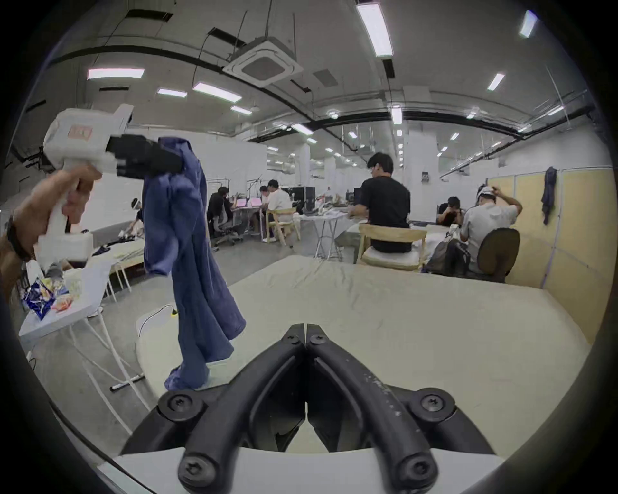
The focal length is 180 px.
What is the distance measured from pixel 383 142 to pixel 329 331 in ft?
26.763

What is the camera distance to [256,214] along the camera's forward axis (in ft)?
14.260

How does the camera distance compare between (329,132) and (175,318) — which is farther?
(329,132)

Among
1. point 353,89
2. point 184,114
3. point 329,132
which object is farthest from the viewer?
point 329,132

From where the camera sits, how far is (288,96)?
5488 millimetres

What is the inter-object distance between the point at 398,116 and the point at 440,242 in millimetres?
4626

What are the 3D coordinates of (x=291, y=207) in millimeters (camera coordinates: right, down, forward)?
(-352, -778, 3456)

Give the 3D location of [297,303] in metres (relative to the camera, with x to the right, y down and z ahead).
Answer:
(-0.052, 0.241, 0.759)

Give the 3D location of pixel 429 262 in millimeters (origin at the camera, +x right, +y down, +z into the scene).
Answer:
(1329, 170, 1738)

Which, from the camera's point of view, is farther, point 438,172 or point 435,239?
point 438,172

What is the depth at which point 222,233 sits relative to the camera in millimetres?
3717

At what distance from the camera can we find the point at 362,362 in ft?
1.462

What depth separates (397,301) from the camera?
0.721 meters

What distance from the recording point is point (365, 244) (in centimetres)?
153.7

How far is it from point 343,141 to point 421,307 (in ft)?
26.578

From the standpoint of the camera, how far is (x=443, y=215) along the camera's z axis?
255.5 cm

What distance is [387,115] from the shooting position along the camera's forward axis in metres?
4.551

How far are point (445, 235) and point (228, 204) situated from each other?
369.7cm

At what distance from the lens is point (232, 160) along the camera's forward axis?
507.8cm

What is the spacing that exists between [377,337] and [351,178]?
8.087 metres

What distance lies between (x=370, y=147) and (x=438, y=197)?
3589 mm

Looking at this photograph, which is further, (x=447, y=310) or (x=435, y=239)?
(x=435, y=239)

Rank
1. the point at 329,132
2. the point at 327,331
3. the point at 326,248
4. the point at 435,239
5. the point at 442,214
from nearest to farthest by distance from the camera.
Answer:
the point at 327,331, the point at 435,239, the point at 326,248, the point at 442,214, the point at 329,132
